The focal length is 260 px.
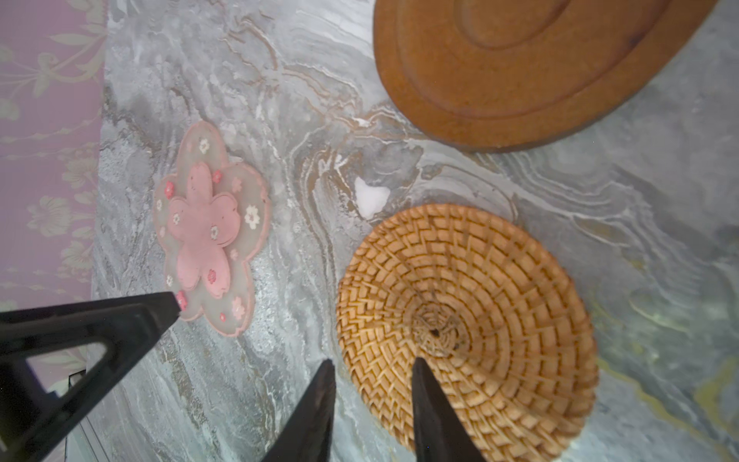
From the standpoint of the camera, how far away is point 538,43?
0.291ft

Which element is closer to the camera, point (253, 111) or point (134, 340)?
point (134, 340)

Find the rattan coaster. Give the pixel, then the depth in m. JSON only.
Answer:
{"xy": [468, 320], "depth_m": 0.108}

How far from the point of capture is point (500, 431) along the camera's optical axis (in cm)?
10.3

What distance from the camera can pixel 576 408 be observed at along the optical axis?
9.1cm

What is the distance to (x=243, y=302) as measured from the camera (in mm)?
184

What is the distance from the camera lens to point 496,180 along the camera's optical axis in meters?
0.10

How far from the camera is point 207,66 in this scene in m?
0.20

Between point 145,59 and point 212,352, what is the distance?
0.26 metres

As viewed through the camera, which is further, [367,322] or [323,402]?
[367,322]

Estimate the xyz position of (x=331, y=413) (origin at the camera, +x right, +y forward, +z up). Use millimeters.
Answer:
(-13, 85, -58)

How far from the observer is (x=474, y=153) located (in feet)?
0.36

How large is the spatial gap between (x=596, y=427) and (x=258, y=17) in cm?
26.1

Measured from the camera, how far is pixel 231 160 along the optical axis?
0.621 feet

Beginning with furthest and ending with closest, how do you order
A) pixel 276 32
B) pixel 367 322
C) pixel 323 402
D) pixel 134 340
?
pixel 276 32 → pixel 367 322 → pixel 134 340 → pixel 323 402

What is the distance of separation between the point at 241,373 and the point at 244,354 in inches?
0.58

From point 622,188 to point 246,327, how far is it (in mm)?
214

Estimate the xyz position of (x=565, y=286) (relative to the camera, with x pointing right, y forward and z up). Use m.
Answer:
(0.068, 0.092, -0.020)
